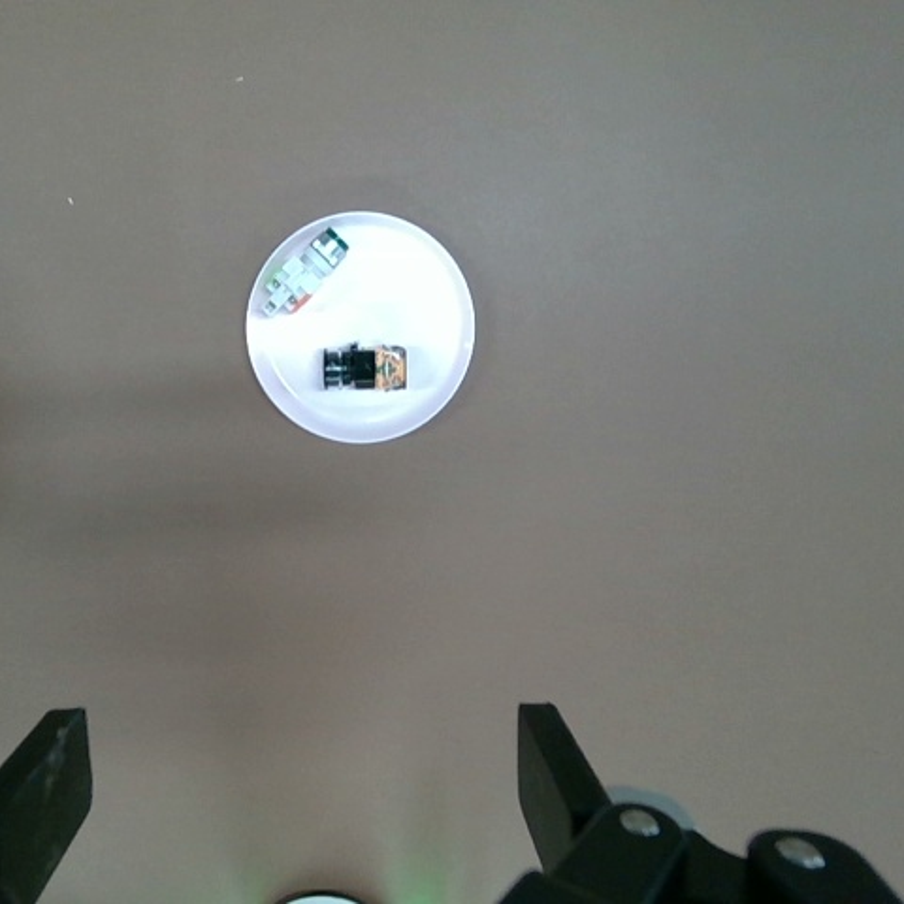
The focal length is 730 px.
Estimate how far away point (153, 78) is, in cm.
56.8
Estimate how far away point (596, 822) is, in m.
0.108
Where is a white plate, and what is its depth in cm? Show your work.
Location: (398, 290)
Edges: (245, 327), (473, 327)
Span in pixels = 473 - 245 = 228 px
Real span ≈ 18.5 cm
Distance from the camera = focal length × real span / span in pixels = 730 × 18.5 / 228 = 59.2 cm
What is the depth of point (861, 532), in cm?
62.7
